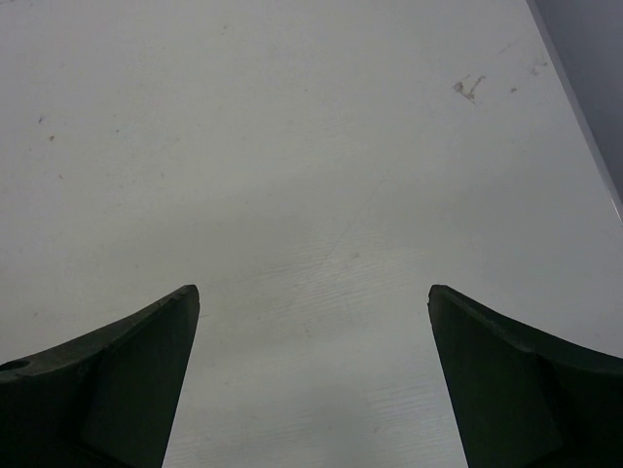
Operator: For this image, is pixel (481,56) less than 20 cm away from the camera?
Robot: no
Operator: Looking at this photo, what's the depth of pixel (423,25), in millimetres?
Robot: From where the picture was taken, pixel (423,25) is about 407 mm away.
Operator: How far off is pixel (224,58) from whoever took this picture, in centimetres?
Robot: Relative to the camera, pixel (224,58) sits at a depth of 40.8 cm.
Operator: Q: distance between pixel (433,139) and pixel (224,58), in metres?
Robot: Pixel (224,58) lies at a distance from pixel (433,139) of about 0.237 m.
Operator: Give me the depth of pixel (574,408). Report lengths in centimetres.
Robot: Pixel (574,408) lies at roughly 6.6 cm from the camera.
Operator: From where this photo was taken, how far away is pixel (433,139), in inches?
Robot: In this image, the depth of pixel (433,139) is roughly 14.8 in.
